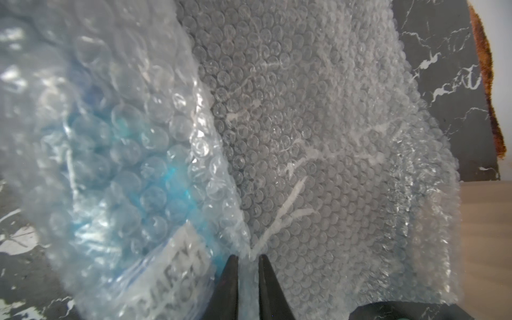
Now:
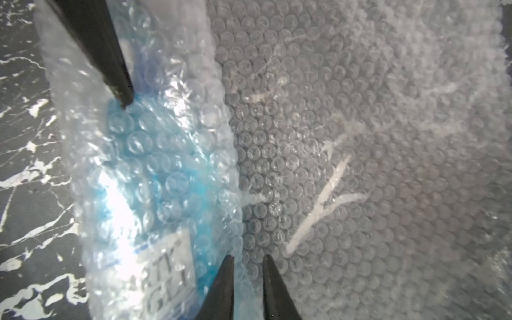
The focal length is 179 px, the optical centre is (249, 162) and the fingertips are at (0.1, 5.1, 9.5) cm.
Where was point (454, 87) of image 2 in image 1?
[384, 126]
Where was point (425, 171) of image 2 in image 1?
[358, 192]
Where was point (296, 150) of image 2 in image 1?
[264, 167]
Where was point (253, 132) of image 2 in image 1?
[229, 147]
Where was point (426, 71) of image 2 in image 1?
[366, 113]
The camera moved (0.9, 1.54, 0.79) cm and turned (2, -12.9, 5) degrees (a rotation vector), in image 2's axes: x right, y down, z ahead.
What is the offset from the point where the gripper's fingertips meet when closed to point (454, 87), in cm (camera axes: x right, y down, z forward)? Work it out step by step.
Match in image 1: (384, 126)
Lens distortion: small
Corrected for the turn = (384, 126) rotated by (-2, 12.9, -5) degrees = (455, 109)
Disparity in y = 109 - 87 = 22 px
Pixels from centre = 109 - 162 = -53 px
Depth = (focal length * move down - pixels from centre * move ahead) / disparity = (179 * 1.54 - (-53) * 0.79) / 22 = (275.66 - (-41.87)) / 22 = 317.53 / 22 = 14.4 cm
Right of the camera: about 16.6 cm
Down from the camera: about -5.7 cm
Offset = (right, down, depth) - fingertips = (16.6, -5.7, 14.4) - (0.1, 5.1, 9.5) = (16.5, -10.8, 4.9) cm
Would closing now pinch that exact spot? no
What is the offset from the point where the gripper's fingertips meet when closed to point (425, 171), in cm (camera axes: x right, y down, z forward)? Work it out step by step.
Match in image 1: (358, 192)
Lens distortion: small
Corrected for the turn = (358, 192) rotated by (-2, 12.9, -5) degrees = (427, 191)
Disparity in y = 191 - 171 = 20 px
Pixels from centre = 191 - 162 = 29 px
Depth = (focal length * move down - pixels from centre * move ahead) / disparity = (179 * 1.54 - 29 * 0.79) / 20 = (275.66 - 22.91) / 20 = 252.75 / 20 = 12.6 cm
Right of the camera = (x - centre x) * depth / focal length = (425 - 249) * 12.6 / 179 = 12.4 cm
Down from the camera = (y - centre y) * depth / focal length = (171 - 162) * 12.6 / 179 = 0.6 cm
Offset = (right, down, depth) - fingertips = (12.4, 0.6, 12.6) - (0.1, 5.1, 9.5) = (12.3, -4.5, 3.1) cm
Would closing now pinch that exact spot? no
